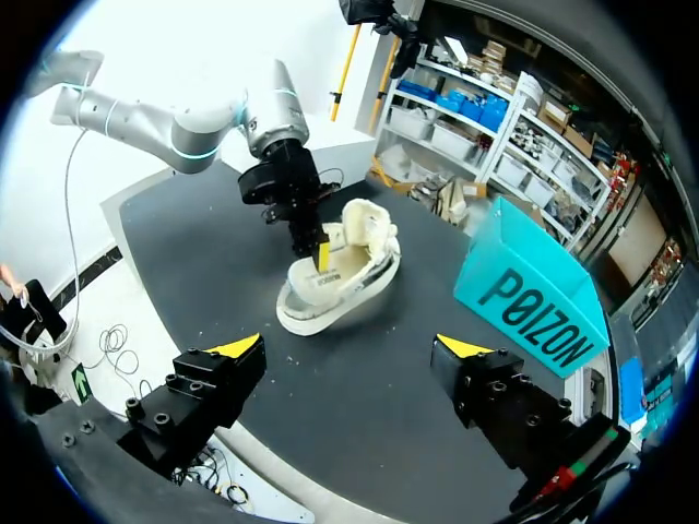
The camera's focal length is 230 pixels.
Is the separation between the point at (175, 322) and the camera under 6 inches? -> No
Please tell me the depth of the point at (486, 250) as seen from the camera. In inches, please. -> 14.0 inches
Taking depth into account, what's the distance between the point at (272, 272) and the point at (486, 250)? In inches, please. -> 14.7 inches
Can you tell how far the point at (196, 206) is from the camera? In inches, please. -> 17.2 inches
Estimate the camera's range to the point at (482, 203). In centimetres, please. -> 188.2 centimetres
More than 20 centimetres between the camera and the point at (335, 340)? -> Yes
